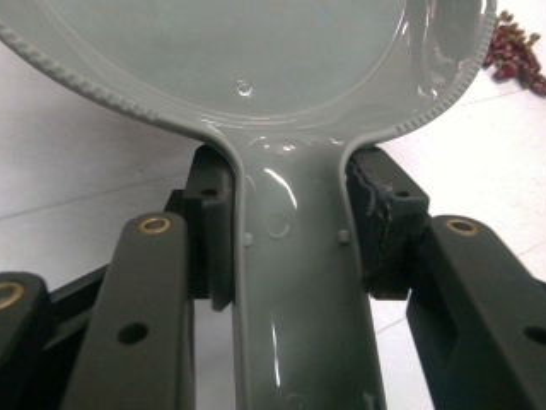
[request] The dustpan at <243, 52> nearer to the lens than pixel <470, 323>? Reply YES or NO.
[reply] NO
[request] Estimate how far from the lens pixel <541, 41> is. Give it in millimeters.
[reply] around 284 millimeters
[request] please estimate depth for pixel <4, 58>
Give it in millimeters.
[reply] around 152 millimeters
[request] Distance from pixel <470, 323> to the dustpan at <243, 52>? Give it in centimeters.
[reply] around 10.3 centimeters
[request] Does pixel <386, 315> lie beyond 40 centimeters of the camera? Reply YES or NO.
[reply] NO
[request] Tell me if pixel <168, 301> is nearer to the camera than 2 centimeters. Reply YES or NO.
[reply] NO
